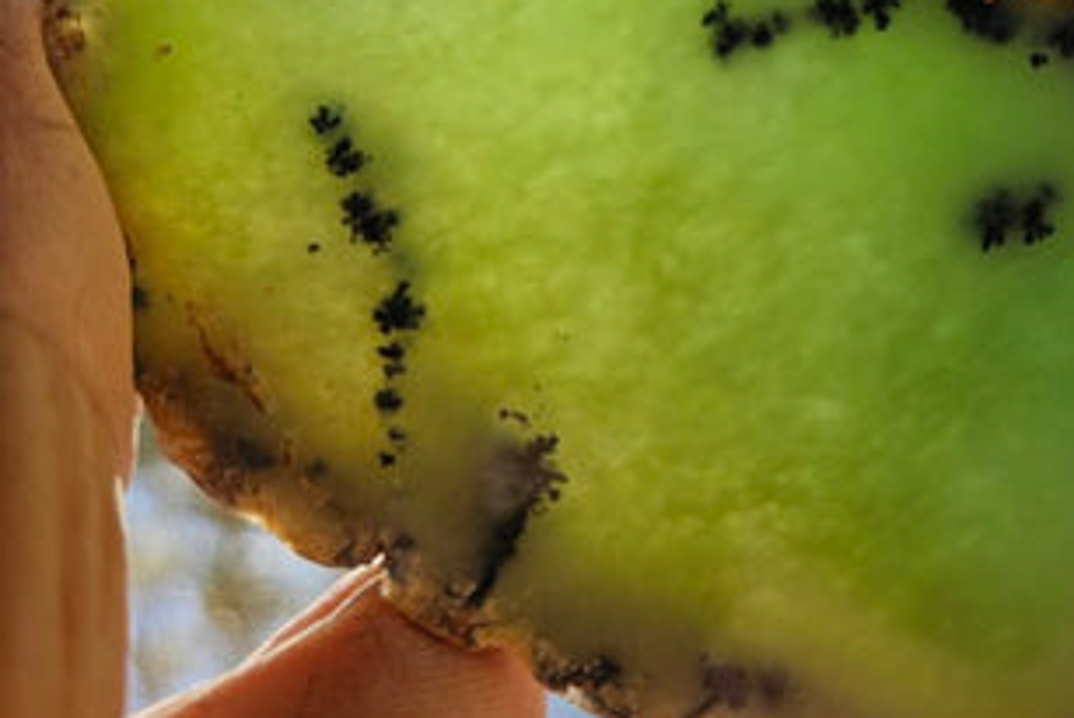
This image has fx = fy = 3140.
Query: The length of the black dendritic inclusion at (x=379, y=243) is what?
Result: around 2.0 centimetres
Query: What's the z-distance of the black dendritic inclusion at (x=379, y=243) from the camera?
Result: The black dendritic inclusion at (x=379, y=243) sits about 17.4 centimetres away.
